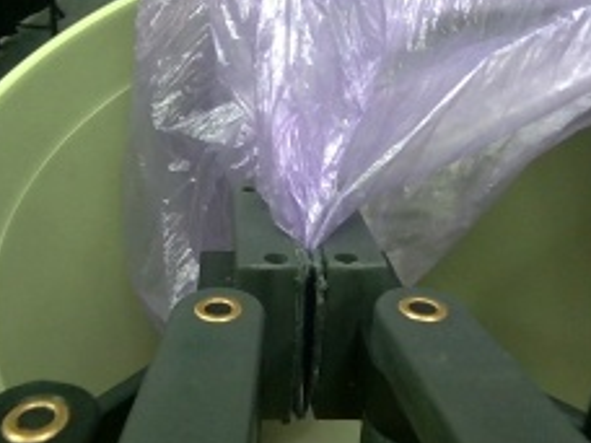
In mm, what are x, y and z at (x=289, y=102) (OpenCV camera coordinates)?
(-1, -22, 104)

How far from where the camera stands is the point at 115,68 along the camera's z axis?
221mm

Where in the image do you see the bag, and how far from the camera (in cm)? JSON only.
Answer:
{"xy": [418, 60], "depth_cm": 10.9}

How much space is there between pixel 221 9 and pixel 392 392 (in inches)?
3.58

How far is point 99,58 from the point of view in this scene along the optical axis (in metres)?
0.22

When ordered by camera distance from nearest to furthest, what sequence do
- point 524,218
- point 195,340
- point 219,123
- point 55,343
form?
point 195,340, point 219,123, point 55,343, point 524,218

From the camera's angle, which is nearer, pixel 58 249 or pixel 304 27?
pixel 304 27

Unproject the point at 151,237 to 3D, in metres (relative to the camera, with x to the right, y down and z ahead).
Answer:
(-0.043, 0.005, 0.163)

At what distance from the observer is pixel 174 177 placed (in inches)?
5.98

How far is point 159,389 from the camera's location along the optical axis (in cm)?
5.9

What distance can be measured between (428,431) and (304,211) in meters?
0.04

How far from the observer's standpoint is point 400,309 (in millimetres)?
77

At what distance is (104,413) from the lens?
0.202ft

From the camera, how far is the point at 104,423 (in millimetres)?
60

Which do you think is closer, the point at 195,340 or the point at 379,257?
the point at 195,340

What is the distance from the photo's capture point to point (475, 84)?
103mm

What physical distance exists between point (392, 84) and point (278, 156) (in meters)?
0.03

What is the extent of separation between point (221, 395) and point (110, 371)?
0.17m
